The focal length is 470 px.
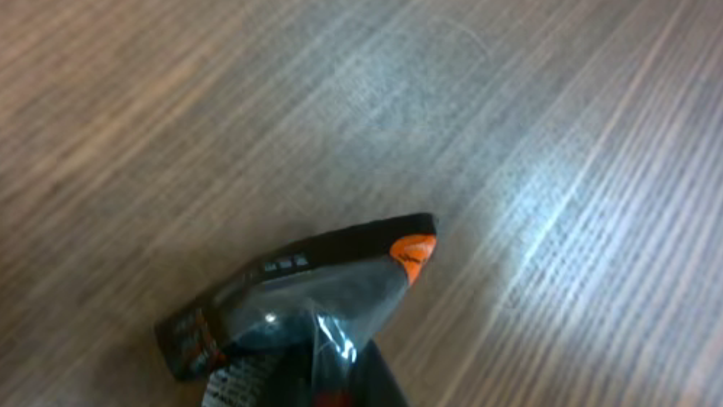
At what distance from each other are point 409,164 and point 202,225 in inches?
2.77

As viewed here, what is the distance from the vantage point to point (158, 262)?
0.120 m

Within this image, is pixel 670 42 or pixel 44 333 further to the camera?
pixel 670 42

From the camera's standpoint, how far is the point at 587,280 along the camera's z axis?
191 mm

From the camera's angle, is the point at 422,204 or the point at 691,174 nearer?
the point at 422,204

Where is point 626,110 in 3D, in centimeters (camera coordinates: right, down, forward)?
(11.8, -4.1, 21.5)

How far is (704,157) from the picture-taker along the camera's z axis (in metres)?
0.239

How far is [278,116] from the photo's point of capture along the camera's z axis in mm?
139

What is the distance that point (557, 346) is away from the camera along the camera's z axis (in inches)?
7.08

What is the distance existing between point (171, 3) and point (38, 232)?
0.071 metres

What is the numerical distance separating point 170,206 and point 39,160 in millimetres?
33

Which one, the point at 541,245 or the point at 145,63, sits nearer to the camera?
the point at 145,63

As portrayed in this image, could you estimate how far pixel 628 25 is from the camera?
0.223 m

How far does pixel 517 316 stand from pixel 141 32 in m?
0.153

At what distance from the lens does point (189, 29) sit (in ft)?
0.426

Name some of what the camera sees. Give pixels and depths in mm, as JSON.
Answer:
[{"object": "table", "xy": [89, 83], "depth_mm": 117}]

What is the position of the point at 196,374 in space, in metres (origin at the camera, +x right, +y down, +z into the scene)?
(-0.040, 0.041, 0.112)

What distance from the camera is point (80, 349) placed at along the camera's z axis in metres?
0.110
